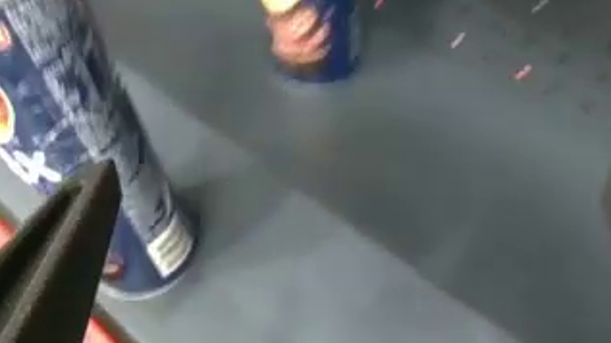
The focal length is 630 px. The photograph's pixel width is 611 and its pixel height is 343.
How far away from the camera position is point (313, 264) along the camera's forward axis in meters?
0.357

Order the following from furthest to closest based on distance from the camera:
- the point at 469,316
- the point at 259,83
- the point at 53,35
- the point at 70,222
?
the point at 259,83
the point at 469,316
the point at 53,35
the point at 70,222

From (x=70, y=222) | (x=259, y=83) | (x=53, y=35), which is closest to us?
(x=70, y=222)

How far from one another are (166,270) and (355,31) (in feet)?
0.653

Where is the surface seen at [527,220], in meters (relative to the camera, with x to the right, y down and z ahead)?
(0.128, 0.028, 0.357)

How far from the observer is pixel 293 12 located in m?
0.398

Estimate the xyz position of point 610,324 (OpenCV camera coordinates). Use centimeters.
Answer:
(15.8, 7.9, 31.7)

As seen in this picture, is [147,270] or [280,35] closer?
[147,270]

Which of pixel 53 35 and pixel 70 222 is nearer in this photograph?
pixel 70 222

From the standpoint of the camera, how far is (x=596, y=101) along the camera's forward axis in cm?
39.2

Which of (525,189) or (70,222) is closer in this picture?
(70,222)

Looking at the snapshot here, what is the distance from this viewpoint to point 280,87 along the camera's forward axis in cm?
44.3

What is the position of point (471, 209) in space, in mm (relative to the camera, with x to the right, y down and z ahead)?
(98, 22, 367)

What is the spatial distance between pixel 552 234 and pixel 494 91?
113mm

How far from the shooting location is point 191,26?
1.617 ft

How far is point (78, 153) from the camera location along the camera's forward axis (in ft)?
0.844

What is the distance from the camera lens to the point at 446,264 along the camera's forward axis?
0.346 meters

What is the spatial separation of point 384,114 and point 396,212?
78 mm

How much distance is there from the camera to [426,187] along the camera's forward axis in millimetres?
379

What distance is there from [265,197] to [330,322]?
0.307 feet

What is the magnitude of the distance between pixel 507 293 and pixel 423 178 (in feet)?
0.289

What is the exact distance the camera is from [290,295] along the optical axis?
1.139 ft

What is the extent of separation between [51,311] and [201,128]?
34.5 centimetres
